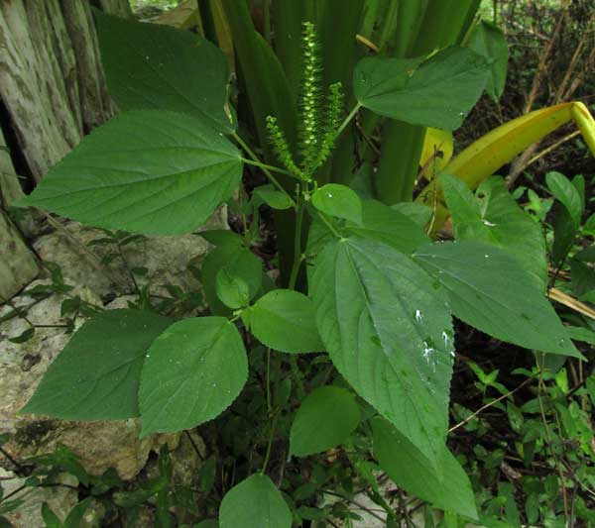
How far should the jaws open to grab the broad green leaf at pixel (388, 335)? A rough figure will do. around 7 centimetres
How wide does the hand have to open to take the catkin flower spike at pixel (309, 99)? A rough figure will do. around 1 centimetre
what depth is the green stalk at pixel (297, 245) at
A rough figure will do. around 50 centimetres
From this photo, how wide is the heart-shaped leaf at pixel (143, 175)? A rough figure will do. around 7 centimetres
